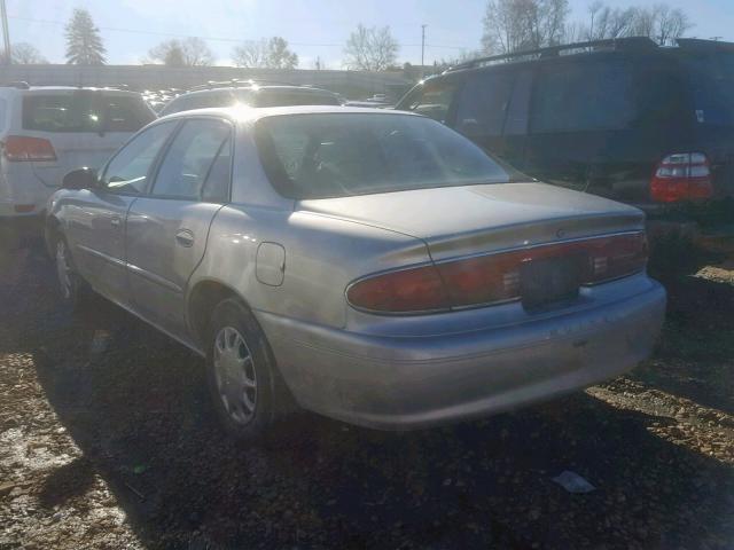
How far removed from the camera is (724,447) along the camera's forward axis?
3.30 m

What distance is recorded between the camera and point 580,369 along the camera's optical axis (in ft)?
9.97

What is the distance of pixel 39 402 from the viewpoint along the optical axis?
13.8 feet

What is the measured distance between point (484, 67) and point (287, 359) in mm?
4828

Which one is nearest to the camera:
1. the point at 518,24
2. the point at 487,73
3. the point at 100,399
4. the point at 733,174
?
the point at 100,399

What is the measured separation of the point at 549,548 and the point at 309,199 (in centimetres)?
174

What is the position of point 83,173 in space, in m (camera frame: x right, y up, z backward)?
(-2.03, 0.72, -5.30)

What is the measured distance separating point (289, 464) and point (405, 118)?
2082 millimetres

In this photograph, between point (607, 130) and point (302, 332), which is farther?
point (607, 130)

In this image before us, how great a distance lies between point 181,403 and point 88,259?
172 centimetres

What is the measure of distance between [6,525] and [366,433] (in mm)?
1590

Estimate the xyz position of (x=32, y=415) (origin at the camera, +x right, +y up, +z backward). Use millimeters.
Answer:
(-1814, -762, -4031)

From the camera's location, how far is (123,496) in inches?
124

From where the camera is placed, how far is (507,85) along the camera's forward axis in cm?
666

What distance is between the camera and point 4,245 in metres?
8.98

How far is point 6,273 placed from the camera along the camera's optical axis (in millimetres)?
7520

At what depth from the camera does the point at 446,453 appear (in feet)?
11.0

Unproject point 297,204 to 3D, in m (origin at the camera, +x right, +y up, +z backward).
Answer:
(-0.31, 0.31, -3.29)

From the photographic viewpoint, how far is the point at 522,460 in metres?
3.27

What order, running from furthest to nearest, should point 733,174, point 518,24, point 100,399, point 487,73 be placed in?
point 518,24 > point 487,73 > point 733,174 > point 100,399

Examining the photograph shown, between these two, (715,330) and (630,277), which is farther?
(715,330)

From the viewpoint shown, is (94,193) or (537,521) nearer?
(537,521)

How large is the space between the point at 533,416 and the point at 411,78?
40957 mm
